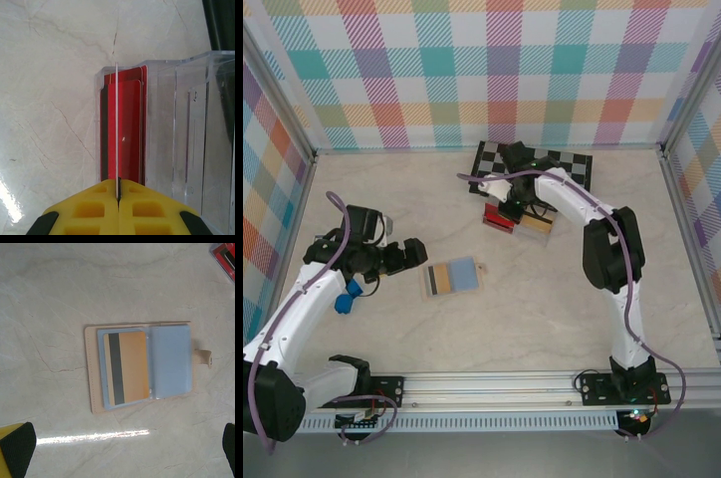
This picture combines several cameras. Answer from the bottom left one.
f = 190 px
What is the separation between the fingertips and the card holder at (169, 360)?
approximately 17.9 cm
